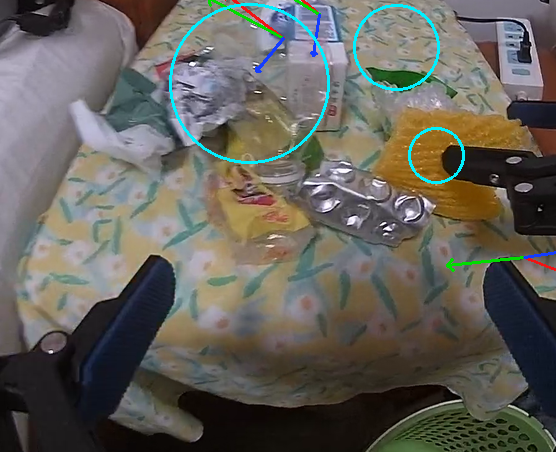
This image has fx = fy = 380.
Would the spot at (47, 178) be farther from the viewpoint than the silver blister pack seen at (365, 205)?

Yep.

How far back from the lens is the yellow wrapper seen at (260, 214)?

20.3 cm.

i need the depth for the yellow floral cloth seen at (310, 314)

20.4 cm.

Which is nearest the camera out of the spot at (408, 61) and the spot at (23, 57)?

The spot at (23, 57).

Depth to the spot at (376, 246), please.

22.6 cm.

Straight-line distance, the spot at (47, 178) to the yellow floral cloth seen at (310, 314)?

21.5 cm.

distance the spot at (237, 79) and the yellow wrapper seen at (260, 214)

10.2 cm.

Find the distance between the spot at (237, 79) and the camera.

24.4 cm.

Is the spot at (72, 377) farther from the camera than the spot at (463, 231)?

Nope.

